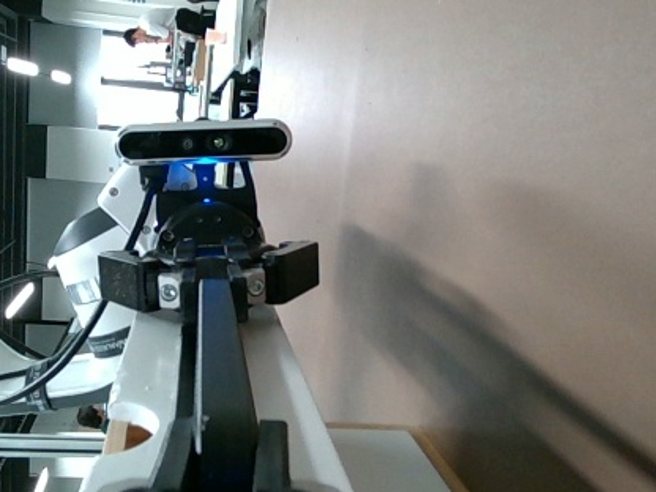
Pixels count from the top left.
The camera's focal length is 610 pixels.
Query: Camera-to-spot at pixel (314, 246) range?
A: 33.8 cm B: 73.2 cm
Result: A
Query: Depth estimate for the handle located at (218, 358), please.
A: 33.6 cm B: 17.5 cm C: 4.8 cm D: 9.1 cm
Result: B
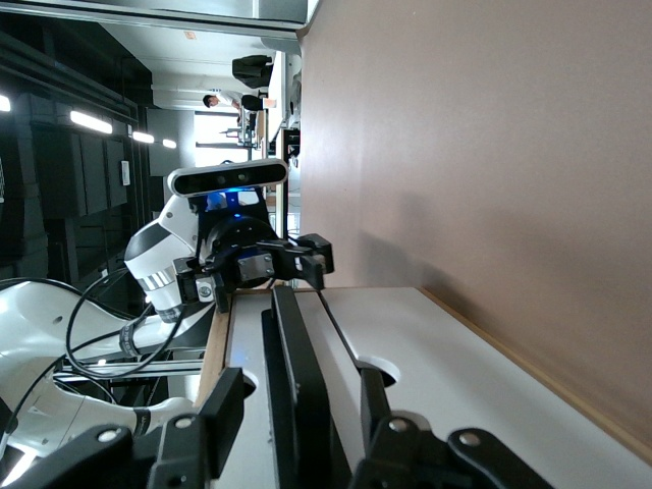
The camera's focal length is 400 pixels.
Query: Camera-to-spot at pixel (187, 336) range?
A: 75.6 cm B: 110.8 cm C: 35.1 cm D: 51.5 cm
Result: D
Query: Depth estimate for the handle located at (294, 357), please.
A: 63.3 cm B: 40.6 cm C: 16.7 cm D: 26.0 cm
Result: C
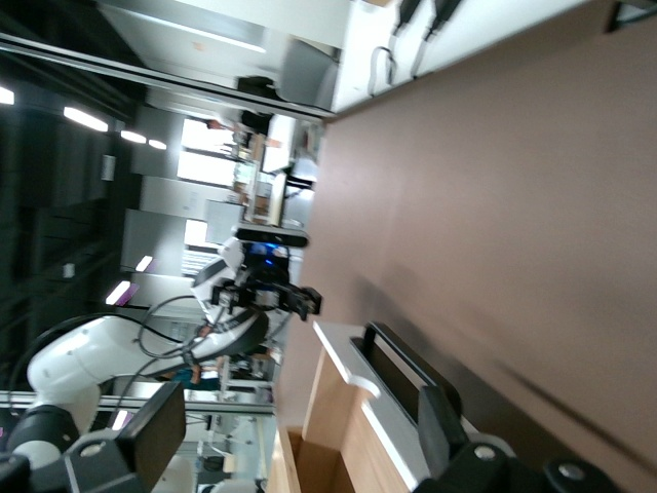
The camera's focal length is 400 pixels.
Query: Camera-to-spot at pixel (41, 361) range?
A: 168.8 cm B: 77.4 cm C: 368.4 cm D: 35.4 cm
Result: B
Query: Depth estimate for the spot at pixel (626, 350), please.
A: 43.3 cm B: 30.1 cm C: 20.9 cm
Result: B
